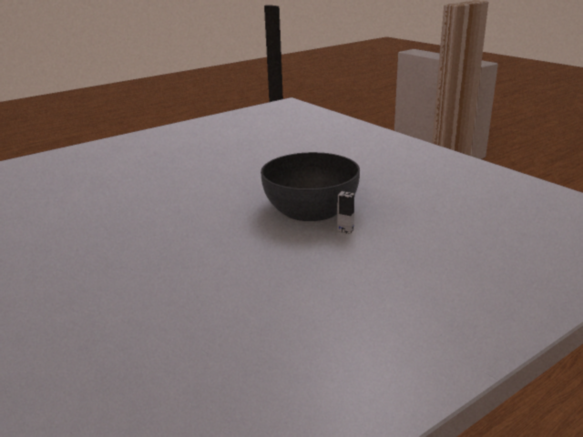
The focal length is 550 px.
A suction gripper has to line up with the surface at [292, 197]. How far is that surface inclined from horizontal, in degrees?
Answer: 84
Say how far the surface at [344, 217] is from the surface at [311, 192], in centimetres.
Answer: 5
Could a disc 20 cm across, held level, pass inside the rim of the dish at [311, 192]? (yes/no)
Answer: no
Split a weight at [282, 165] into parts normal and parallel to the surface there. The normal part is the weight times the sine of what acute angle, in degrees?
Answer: 6
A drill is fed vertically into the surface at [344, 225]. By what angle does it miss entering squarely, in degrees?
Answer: 90
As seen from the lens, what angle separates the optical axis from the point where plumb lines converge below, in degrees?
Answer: 63
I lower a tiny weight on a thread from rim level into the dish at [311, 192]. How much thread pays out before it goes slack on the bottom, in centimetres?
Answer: 5
